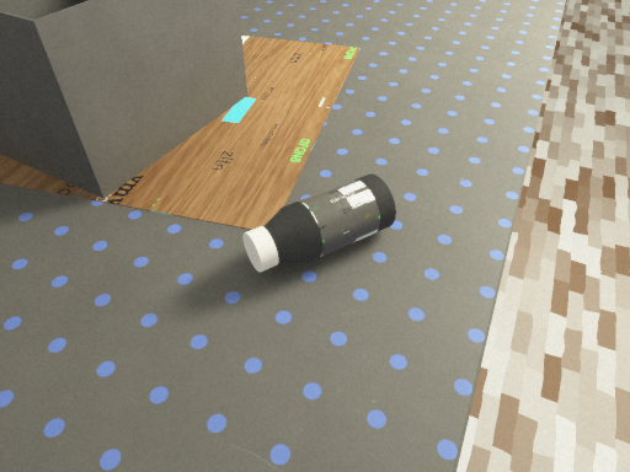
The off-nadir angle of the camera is 46°.
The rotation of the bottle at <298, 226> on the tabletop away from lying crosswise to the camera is 31°.
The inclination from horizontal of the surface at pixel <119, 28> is 90°.
